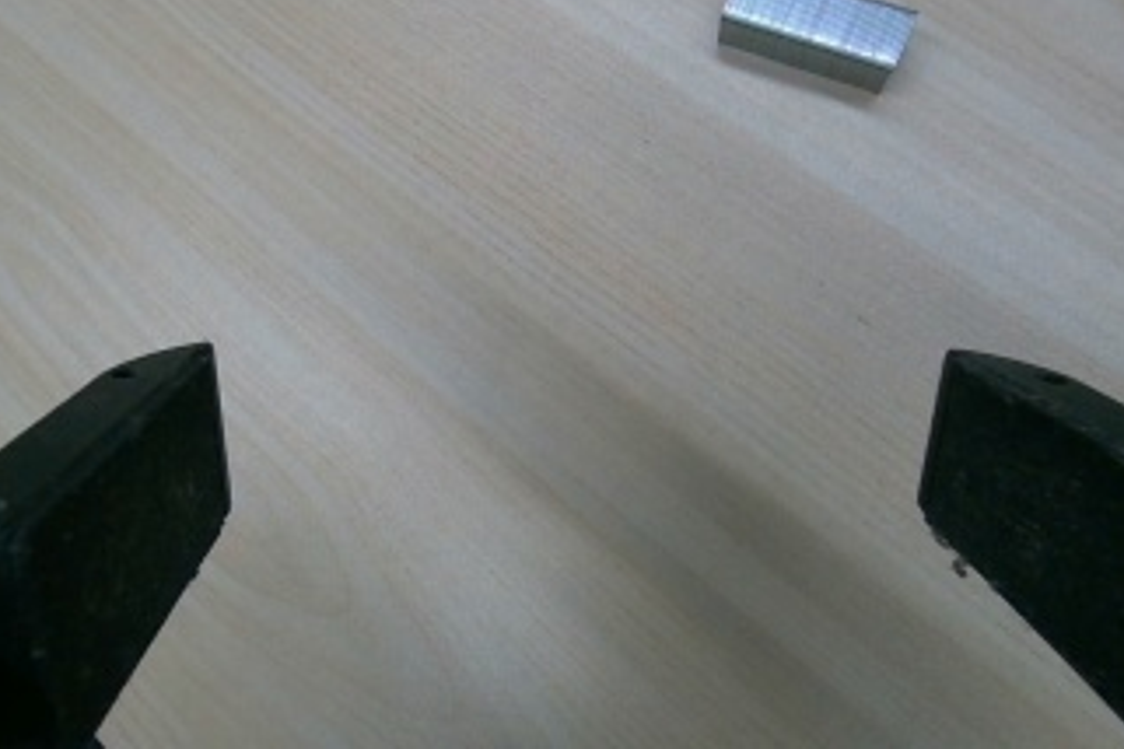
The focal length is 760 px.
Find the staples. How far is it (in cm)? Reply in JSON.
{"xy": [817, 22], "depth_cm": 14.3}
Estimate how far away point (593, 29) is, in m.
0.164
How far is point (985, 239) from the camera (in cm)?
14.1
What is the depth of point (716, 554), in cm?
14.3
